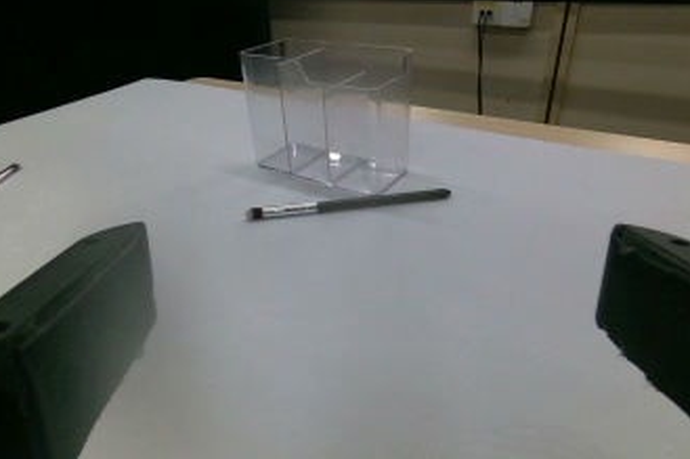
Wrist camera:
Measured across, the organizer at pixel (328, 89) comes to 0.131 metres.
